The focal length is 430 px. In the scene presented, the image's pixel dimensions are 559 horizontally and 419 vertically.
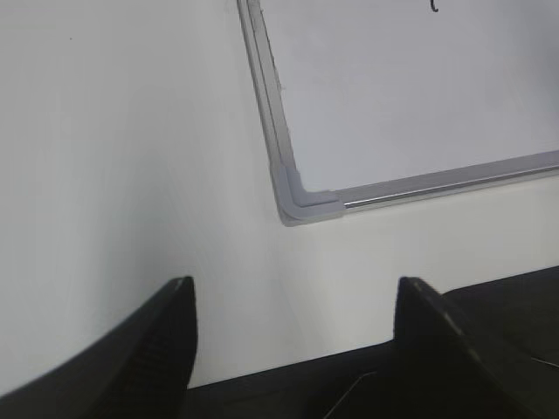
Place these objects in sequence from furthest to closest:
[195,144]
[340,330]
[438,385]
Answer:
[195,144], [340,330], [438,385]

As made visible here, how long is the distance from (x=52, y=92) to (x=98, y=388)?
1.185ft

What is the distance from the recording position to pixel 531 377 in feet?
0.233

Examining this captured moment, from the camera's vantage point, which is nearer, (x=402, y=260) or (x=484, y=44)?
(x=402, y=260)

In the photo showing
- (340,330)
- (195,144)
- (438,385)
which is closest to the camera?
(438,385)

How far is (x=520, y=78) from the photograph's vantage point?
0.373m

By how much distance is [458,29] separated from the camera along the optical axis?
38.8cm

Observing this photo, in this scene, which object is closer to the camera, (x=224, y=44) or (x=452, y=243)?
(x=452, y=243)

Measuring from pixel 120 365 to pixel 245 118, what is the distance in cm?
30.3

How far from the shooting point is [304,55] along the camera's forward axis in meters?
0.377

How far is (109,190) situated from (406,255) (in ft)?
0.777

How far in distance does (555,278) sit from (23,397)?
356 millimetres

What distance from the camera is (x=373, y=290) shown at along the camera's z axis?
0.320 m

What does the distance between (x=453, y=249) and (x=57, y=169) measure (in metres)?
0.317

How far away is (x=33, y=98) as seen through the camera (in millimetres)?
366

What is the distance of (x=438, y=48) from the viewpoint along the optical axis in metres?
0.381

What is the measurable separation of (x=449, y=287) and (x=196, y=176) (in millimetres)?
212

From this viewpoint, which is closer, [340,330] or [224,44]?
[340,330]

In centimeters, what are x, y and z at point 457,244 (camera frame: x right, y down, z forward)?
(13.7, 3.8, 33.2)

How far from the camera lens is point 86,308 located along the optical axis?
1.025 feet

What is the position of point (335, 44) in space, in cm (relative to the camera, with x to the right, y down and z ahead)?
(5.0, -13.3, 38.1)

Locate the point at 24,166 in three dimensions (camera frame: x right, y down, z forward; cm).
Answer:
(-20.3, -2.3, 34.6)

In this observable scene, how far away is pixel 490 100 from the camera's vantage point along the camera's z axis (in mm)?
366
